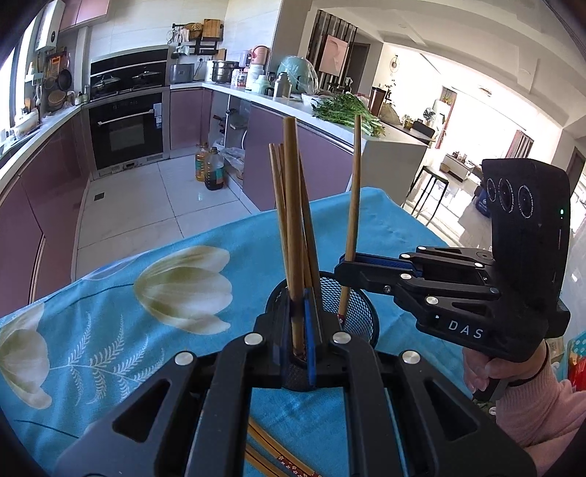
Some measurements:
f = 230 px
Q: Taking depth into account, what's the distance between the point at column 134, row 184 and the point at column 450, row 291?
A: 2.1 m
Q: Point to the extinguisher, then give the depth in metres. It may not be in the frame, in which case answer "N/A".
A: N/A
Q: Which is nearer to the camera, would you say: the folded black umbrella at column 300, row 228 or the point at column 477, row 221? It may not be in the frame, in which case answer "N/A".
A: N/A
